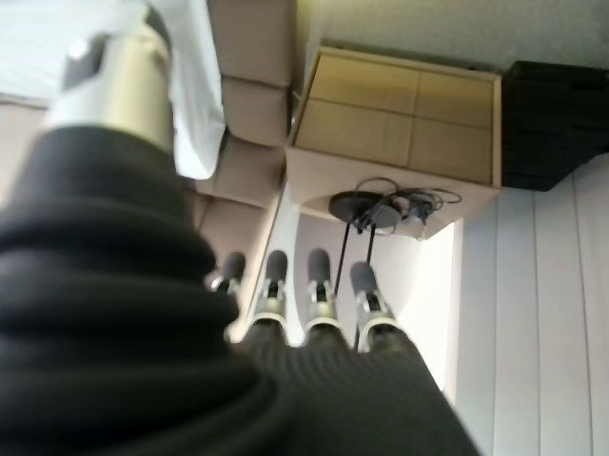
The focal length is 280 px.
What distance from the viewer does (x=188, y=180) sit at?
0.828 metres

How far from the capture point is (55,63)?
0.503 meters

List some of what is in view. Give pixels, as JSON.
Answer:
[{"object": "wooden nightstand", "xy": [400, 114]}]

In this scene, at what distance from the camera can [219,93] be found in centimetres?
70.5

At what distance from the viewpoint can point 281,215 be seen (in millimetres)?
916

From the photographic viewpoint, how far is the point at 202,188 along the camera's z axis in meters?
0.826

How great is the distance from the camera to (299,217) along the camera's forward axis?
0.928m

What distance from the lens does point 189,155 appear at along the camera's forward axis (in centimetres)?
72.4

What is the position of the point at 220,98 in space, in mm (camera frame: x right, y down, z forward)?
(-146, -339, 716)

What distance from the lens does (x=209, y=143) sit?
759mm
